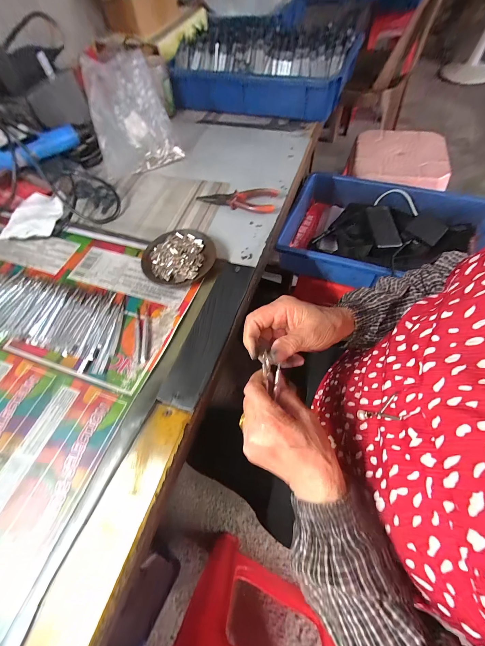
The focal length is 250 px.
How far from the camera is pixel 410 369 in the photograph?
0.236 m

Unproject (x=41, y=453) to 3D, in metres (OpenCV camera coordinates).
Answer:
(-0.228, 0.152, 0.274)

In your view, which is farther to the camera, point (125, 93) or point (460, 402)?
point (125, 93)

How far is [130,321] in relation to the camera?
368 mm

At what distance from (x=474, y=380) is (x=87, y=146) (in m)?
0.833

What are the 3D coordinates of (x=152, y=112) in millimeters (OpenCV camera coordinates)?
(-176, -407, 557)

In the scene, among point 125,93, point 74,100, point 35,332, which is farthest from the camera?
point 74,100

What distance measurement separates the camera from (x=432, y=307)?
275 millimetres

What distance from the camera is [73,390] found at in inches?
12.40

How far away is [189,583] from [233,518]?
197 mm

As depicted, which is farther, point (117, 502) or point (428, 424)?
point (117, 502)

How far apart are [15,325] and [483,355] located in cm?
52.3

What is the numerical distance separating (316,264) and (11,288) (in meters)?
0.546

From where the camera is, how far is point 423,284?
34.8 cm

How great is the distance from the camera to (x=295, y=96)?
2.133ft

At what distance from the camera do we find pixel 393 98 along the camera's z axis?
124.8 centimetres

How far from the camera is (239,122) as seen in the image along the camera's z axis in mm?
689

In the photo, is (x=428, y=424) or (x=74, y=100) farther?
(x=74, y=100)

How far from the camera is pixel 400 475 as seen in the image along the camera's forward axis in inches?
7.65

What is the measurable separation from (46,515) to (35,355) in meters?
0.204

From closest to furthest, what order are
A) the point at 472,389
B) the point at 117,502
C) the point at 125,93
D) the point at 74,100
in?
the point at 472,389, the point at 117,502, the point at 125,93, the point at 74,100

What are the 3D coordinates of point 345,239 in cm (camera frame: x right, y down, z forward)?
(24.8, -19.1, 63.1)

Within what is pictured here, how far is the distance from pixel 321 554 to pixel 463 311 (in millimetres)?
238
